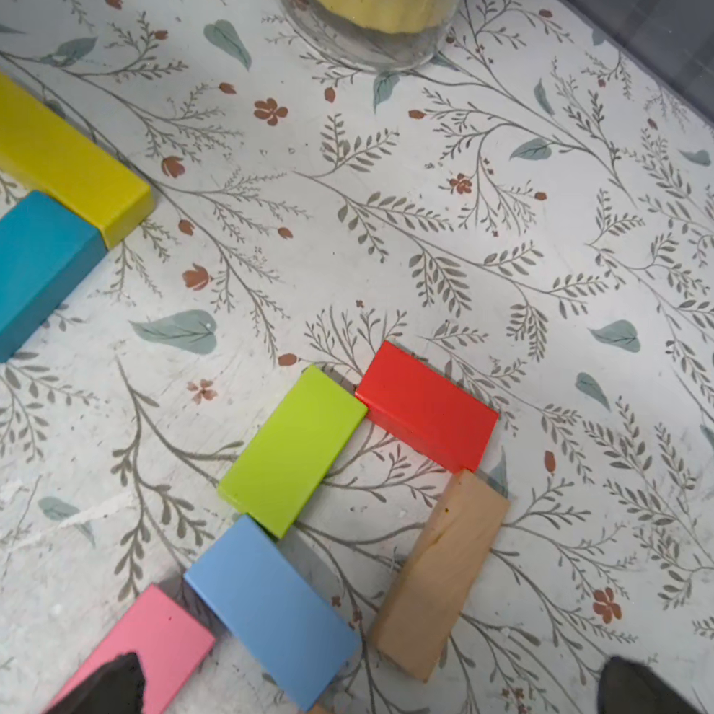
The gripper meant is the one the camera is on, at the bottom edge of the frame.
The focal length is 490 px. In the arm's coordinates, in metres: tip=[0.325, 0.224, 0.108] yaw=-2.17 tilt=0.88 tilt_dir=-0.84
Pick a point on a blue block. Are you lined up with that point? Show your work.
Blue block: pixel (21, 267)
Spot straight below the gripper: (315, 656)
Gap right in the picture: about -0.120 m
Gap up in the picture: about 0.124 m
Picture right, in the arm's axes = (cos(yaw), sin(yaw)) = (cos(-2.17), sin(-2.17)) = (-0.564, -0.826)
Picture up, in the arm's axes = (-sin(yaw), cos(yaw)) = (0.826, -0.564)
Move = gap right * picture right + gap up * picture up = -0.120 * (-0.564, -0.826) + 0.124 * (0.826, -0.564) = (0.170, 0.029) m
Goal = tip + move = (0.325, 0.224) + (0.170, 0.029) = (0.495, 0.253) m
Distance to move = sqrt(0.170^2 + 0.029^2) = 0.172 m
Lined up (within 0.02 m)? 0.172 >= 0.02, so no
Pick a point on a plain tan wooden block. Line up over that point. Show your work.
Plain tan wooden block: pixel (425, 598)
Spot straight below the gripper: (315, 656)
Gap right in the picture: about 0.040 m
Gap up in the picture: about 0.019 m
Picture right, in the arm's axes = (cos(yaw), sin(yaw)) = (cos(-2.17), sin(-2.17)) = (-0.564, -0.826)
Picture up, in the arm's axes = (-sin(yaw), cos(yaw)) = (0.826, -0.564)
Move = gap right * picture right + gap up * picture up = 0.040 * (-0.564, -0.826) + 0.019 * (0.826, -0.564) = (-0.007, -0.044) m
Goal = tip + move = (0.325, 0.224) + (-0.007, -0.044) = (0.318, 0.180) m
Distance to move = sqrt((-0.007)^2 + (-0.044)^2) = 0.045 m
Already lined up (within 0.02 m)? 0.045 >= 0.02, so no
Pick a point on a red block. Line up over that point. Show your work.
Red block: pixel (421, 406)
Spot straight below the gripper: (315, 656)
Gap right in the picture: about 0.039 m
Gap up in the picture: about 0.091 m
Picture right, in the arm's axes = (cos(yaw), sin(yaw)) = (cos(-2.17), sin(-2.17)) = (-0.564, -0.826)
Picture up, in the arm's axes = (-sin(yaw), cos(yaw)) = (0.826, -0.564)
Move = gap right * picture right + gap up * picture up = 0.039 * (-0.564, -0.826) + 0.091 * (0.826, -0.564) = (0.053, -0.084) m
Goal = tip + move = (0.325, 0.224) + (0.053, -0.084) = (0.378, 0.140) m
Distance to move = sqrt(0.053^2 + (-0.084)^2) = 0.099 m
Already lined up (within 0.02 m)? 0.099 >= 0.02, so no
